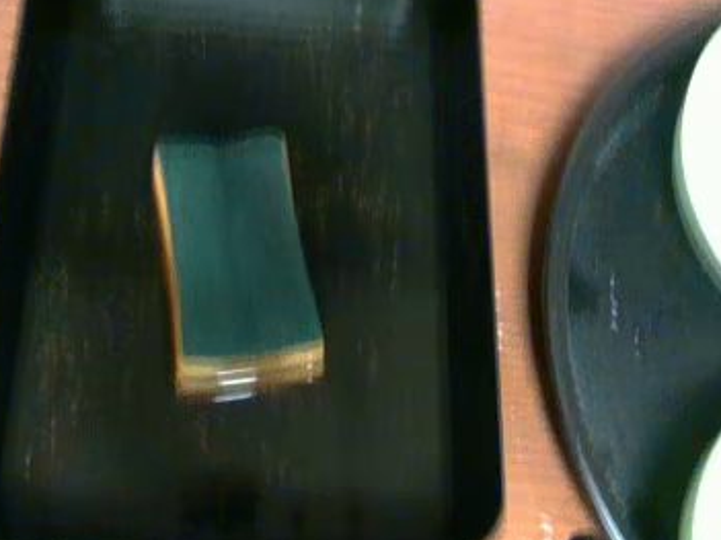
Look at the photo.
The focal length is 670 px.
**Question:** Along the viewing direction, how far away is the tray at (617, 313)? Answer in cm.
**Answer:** approx. 29 cm

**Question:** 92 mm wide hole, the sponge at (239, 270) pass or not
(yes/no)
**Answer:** yes

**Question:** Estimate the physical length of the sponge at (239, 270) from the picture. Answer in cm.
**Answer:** approx. 10 cm

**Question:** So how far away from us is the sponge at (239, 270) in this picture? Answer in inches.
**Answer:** approx. 10 in

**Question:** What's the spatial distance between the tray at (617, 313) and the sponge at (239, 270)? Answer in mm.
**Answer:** approx. 167 mm

